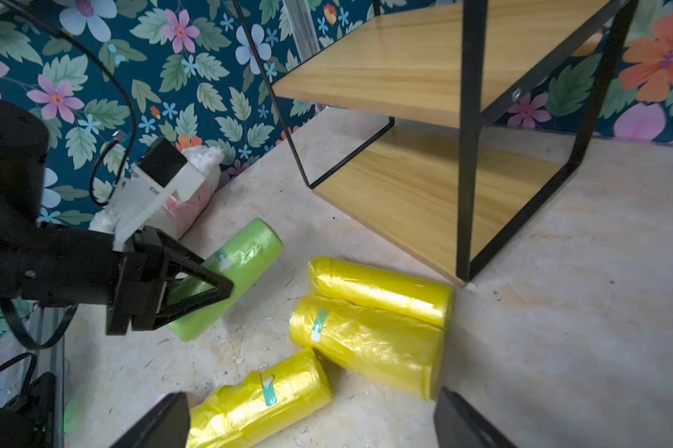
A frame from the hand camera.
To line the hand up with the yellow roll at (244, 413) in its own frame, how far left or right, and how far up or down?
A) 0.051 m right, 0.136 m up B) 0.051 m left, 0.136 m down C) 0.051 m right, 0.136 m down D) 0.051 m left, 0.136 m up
B

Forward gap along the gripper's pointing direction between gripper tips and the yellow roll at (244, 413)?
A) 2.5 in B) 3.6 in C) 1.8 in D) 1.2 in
B

